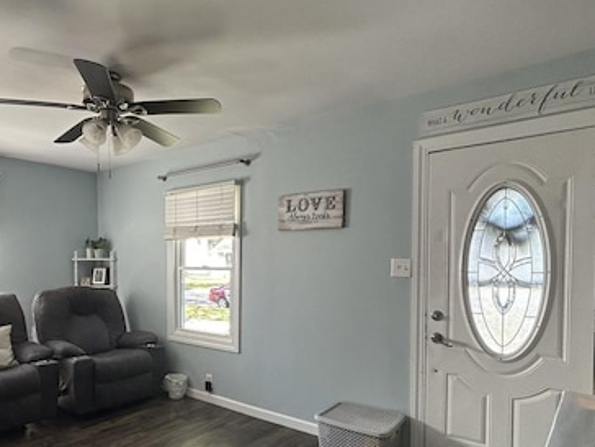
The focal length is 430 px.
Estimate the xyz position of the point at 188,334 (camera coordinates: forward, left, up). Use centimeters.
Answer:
(410, 112, -113)

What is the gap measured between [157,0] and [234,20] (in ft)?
1.20

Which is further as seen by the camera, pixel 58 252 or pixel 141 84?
pixel 58 252

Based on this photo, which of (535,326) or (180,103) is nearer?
(180,103)

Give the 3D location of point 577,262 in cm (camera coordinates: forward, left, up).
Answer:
(264, -145, -24)

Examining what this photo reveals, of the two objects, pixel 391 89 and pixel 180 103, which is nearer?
pixel 180 103

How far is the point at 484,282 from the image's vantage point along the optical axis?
2868mm

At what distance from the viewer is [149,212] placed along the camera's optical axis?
4488 mm

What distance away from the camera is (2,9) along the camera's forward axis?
1764 millimetres

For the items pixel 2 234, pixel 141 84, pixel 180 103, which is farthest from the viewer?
pixel 2 234

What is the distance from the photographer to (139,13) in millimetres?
1916

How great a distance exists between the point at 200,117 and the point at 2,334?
2.46 m

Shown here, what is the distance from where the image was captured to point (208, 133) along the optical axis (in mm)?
3775

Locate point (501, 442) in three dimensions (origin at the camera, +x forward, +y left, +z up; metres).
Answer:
(2.70, -1.18, -1.33)

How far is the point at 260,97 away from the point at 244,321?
189 cm

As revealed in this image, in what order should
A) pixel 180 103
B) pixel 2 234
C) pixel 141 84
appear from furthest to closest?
pixel 2 234 → pixel 141 84 → pixel 180 103

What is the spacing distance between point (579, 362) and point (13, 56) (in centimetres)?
344

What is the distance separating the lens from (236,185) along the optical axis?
3.88m

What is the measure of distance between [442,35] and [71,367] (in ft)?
11.2

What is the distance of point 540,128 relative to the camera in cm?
279

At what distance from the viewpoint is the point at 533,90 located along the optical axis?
2.82 meters

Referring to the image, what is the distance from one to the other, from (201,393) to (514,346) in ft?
8.70

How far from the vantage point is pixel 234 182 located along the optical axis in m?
3.89
